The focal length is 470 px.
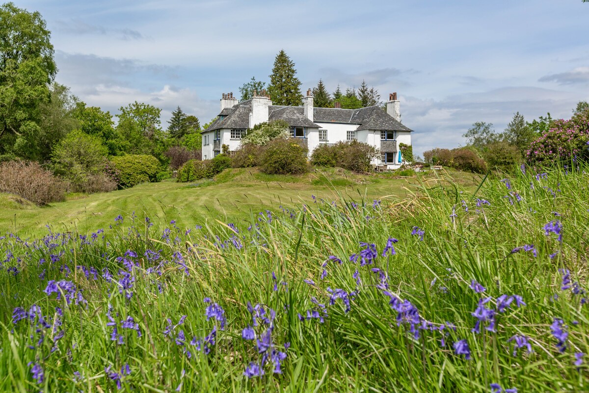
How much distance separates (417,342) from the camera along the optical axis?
6.91 feet

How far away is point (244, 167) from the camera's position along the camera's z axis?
114 ft

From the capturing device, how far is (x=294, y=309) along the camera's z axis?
8.66 ft

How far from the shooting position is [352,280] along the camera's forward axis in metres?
3.14

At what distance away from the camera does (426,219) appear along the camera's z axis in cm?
495

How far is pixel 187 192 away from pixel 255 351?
2009 centimetres

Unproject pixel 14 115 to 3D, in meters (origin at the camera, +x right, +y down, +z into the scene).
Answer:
(-20.38, -5.88, 33.94)

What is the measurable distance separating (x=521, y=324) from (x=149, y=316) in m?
2.12

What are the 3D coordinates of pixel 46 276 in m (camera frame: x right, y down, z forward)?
(-2.51, 0.81, 4.72)

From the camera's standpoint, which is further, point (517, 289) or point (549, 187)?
point (549, 187)

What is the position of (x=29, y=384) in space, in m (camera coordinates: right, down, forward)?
(-1.23, 0.87, 2.16)

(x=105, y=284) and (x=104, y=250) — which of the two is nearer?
(x=105, y=284)

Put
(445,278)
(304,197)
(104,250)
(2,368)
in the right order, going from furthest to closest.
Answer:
(304,197), (104,250), (445,278), (2,368)

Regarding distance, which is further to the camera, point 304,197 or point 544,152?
point 304,197

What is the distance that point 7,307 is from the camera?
3.08 metres

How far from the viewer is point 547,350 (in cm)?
207

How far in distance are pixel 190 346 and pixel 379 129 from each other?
53.2 metres

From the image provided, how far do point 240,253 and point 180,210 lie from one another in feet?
36.4

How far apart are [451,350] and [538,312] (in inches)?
21.6

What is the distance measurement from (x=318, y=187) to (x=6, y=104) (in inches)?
945

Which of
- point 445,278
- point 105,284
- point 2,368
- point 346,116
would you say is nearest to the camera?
point 2,368

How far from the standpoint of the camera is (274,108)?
55.2 meters

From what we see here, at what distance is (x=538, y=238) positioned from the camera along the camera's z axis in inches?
140
